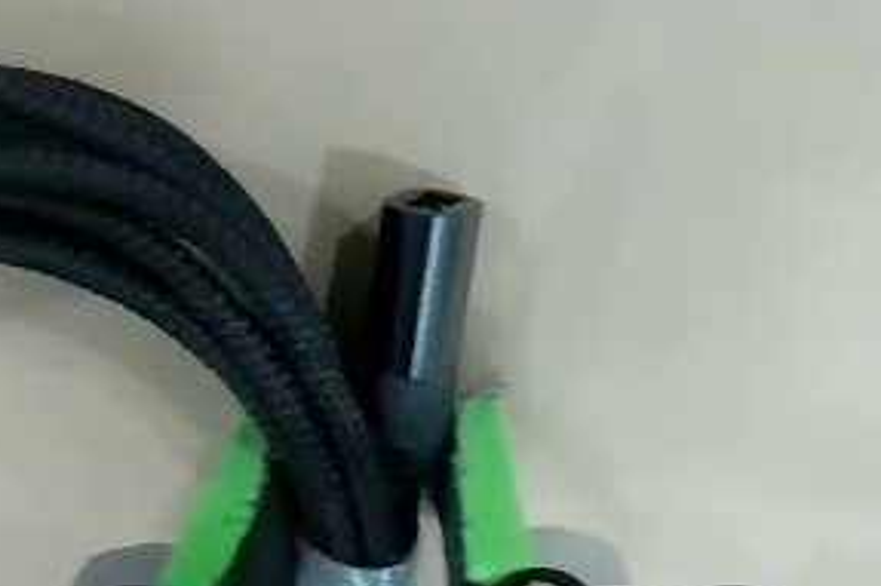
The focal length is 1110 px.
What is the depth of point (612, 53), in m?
0.139
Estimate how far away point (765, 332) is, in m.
0.154
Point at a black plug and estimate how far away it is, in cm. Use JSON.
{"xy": [422, 280], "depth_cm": 13.5}
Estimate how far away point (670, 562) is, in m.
0.166
